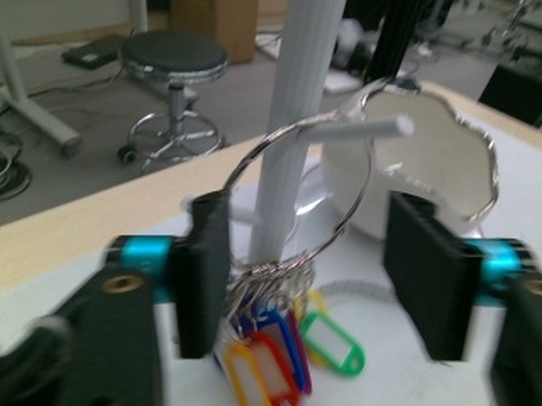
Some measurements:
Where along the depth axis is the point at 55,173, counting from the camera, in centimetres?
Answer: 127.9 centimetres
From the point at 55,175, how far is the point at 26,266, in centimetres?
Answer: 116.3 centimetres
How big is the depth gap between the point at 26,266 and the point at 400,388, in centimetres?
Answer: 4.3 centimetres
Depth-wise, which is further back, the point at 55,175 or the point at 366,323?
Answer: The point at 55,175
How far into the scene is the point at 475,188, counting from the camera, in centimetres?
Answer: 28.6 centimetres
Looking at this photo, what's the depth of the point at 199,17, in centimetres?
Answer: 199.7 centimetres
